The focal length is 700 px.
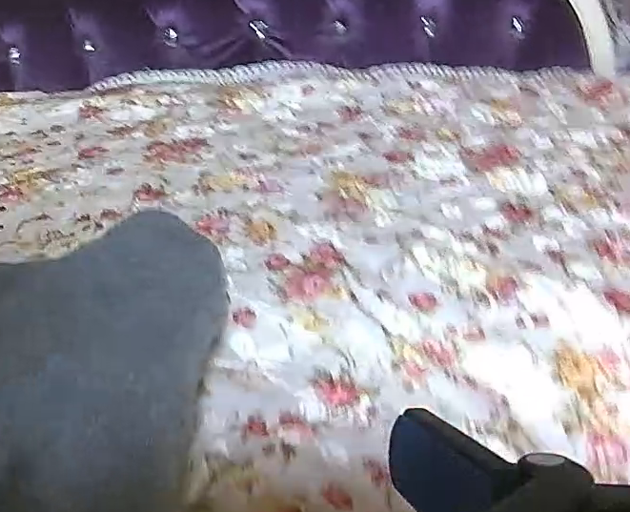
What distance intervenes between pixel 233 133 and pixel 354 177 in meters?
0.138

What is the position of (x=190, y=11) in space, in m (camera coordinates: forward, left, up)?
(0.720, 0.126, 0.261)

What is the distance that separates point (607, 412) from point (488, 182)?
204mm

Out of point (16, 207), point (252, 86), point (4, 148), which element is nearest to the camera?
point (16, 207)

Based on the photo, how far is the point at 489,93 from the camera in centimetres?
64.8

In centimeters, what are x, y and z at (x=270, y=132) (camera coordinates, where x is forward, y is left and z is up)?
(57.5, 3.5, 10.1)

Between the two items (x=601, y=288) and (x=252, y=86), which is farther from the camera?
(x=252, y=86)

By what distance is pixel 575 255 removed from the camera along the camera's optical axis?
0.394m

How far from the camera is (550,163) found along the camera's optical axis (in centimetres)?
50.6

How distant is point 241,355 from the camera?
31.7 cm

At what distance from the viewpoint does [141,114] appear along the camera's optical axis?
0.622 metres

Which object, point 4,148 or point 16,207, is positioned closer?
point 16,207

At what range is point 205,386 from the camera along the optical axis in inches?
11.55

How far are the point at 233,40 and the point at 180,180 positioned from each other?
0.293m

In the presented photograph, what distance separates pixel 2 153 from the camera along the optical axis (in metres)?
0.561

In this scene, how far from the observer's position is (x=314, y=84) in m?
0.654

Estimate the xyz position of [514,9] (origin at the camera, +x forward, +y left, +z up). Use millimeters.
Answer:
(720, -225, 261)

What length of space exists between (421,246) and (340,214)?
6.2cm

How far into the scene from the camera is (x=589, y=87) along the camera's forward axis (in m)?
0.665

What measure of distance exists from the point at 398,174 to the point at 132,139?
0.752 feet

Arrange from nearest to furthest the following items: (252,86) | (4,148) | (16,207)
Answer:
(16,207) → (4,148) → (252,86)

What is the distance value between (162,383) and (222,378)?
51mm
